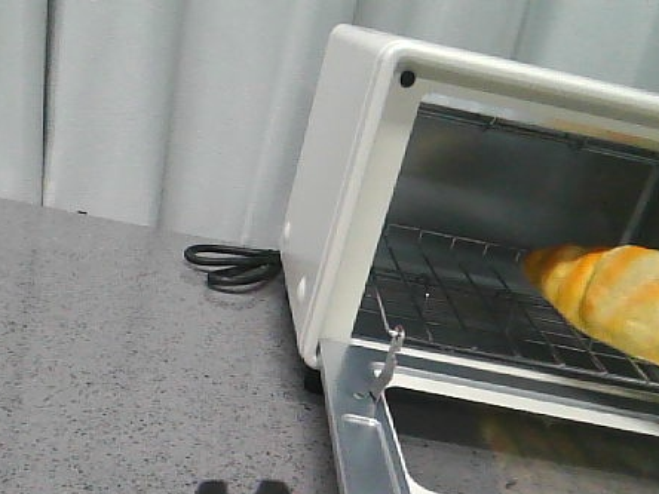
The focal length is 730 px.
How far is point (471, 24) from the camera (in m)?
0.63
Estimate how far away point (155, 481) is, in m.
0.34
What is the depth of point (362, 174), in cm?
37.1
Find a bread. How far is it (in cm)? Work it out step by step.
Position in the image: (625, 295)
Endpoints: (612, 346), (650, 249)
Span in the image = sqrt((650 - 612)**2 + (346 - 249)**2) = 104 px
Real span ~ 5.8 cm
Distance = focal length * real span / span in the image = 730 * 5.8 / 104 = 40.7 cm
